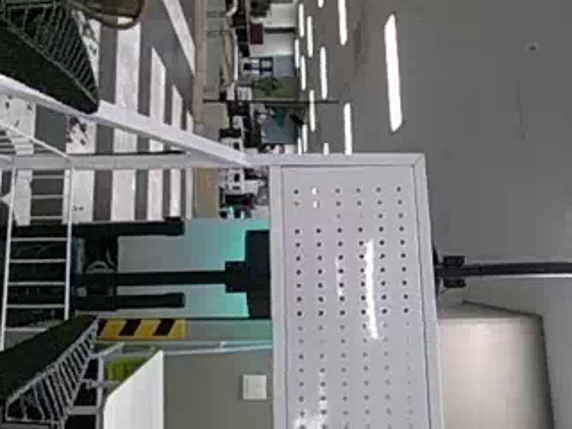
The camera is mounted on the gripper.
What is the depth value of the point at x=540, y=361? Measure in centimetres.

210.8 centimetres, roughly.

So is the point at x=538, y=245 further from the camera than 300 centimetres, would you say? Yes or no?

No

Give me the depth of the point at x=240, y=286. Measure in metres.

About 1.366 metres.

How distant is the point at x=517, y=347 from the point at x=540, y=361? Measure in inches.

It's about 5.2 inches.

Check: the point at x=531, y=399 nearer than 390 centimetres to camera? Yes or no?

Yes

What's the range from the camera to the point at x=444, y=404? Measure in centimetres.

Estimated at 206.5 centimetres.

